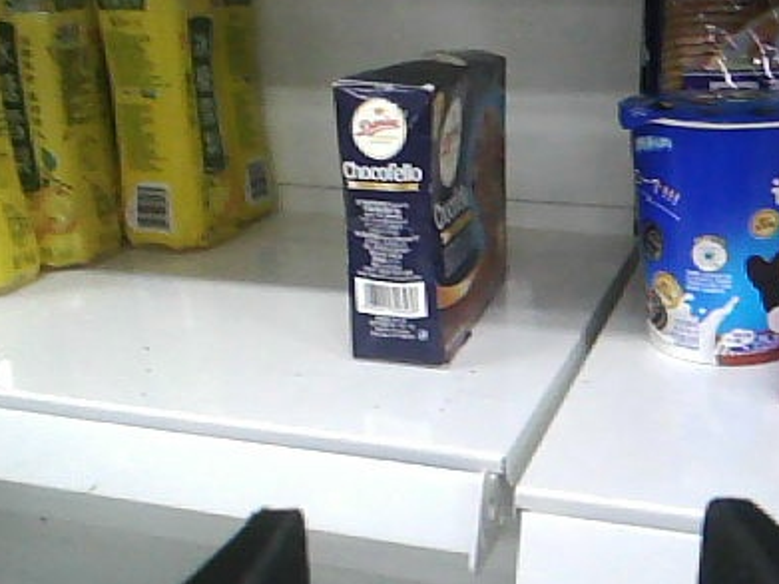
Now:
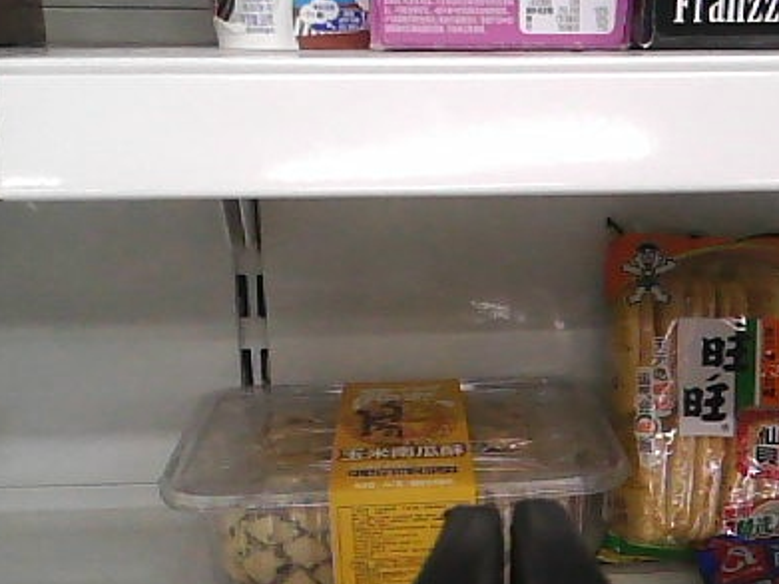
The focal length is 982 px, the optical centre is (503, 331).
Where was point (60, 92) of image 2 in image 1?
[555, 532]
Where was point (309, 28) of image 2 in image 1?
[728, 350]
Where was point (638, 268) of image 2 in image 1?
out of view
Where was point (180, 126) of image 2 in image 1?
[635, 569]
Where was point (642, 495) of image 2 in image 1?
out of view
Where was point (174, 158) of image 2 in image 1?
out of view
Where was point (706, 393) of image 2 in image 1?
out of view
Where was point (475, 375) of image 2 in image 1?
out of view
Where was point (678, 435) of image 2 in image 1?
out of view
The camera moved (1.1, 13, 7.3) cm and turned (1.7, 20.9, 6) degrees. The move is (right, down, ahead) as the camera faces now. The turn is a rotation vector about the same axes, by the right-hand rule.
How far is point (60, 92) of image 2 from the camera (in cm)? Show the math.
Same point in image 1: (555, 532)
Lens distortion: small
Without the rotation = (555, 532) rotated by (-1.7, -20.9, -6) degrees = (210, 585)
Disparity in y = 585 - 92 = 493 px
Pixels from centre = 585 - 331 = 254 px
Depth = (focal length * move down - pixels from centre * move ahead) / disparity = (982 * 13 - 254 * 7.3) / 493 = (12766 - 1854.2) / 493 = 10911.8 / 493 = 22.1 cm
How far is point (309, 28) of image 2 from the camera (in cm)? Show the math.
Same point in image 1: (728, 350)
Lens distortion: small
Without the rotation = (728, 350) rotated by (-1.7, -20.9, -6) degrees = (368, 374)
Disparity in y = 374 - 28 = 346 px
Pixels from centre = 374 - 331 = 43 px
Depth = (focal length * move down - pixels from centre * move ahead) / disparity = (982 * 13 - 43 * 7.3) / 346 = (12766 - 313.9) / 346 = 12452.1 / 346 = 36.0 cm
